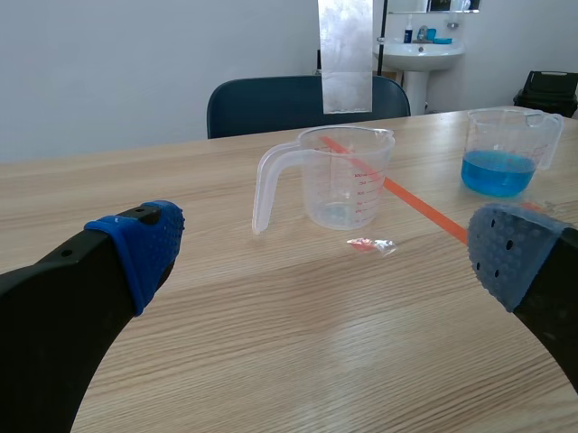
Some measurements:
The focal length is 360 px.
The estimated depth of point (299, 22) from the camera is 164 centimeters.
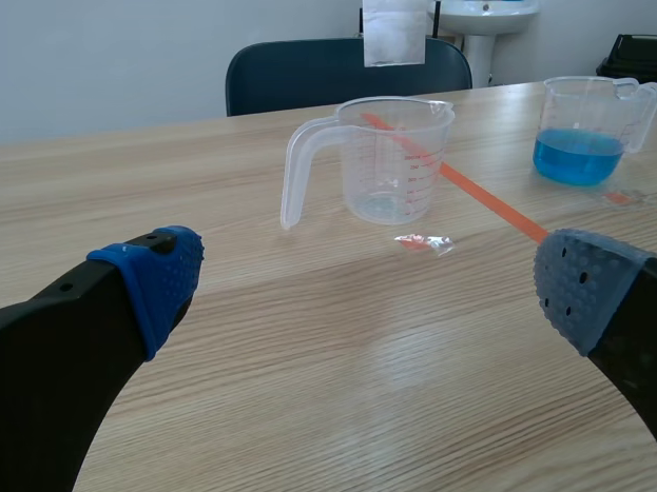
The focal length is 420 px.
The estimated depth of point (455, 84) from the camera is 74 centimeters.
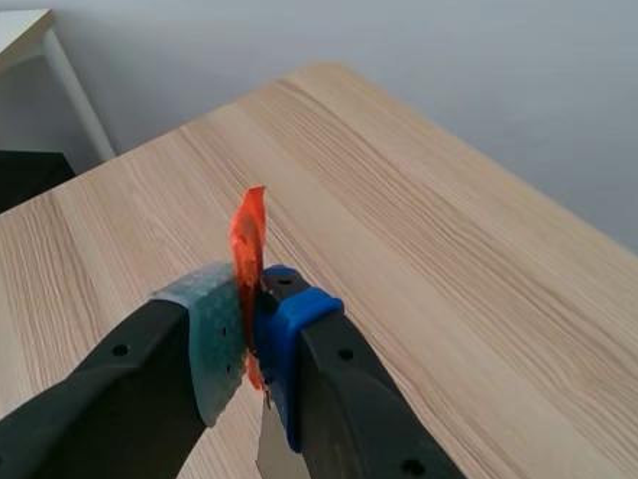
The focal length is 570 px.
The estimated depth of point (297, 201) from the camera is 59 centimeters.
